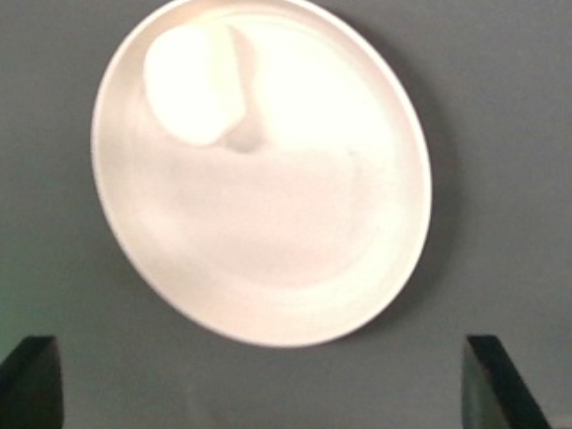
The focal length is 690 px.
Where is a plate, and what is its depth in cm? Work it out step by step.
Pixel: (262, 160)
Edges: (129, 35), (392, 298)
Span in pixels = √((392 − 129)² + (298 − 35)²) = 372 px
Physical span ≈ 19.8 cm
Depth = focal length × physical span ÷ span in pixels = 690 × 19.8 ÷ 372 = 36.7 cm
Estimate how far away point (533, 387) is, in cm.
35.3
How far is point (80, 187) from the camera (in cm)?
43.5
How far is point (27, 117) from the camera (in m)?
0.438
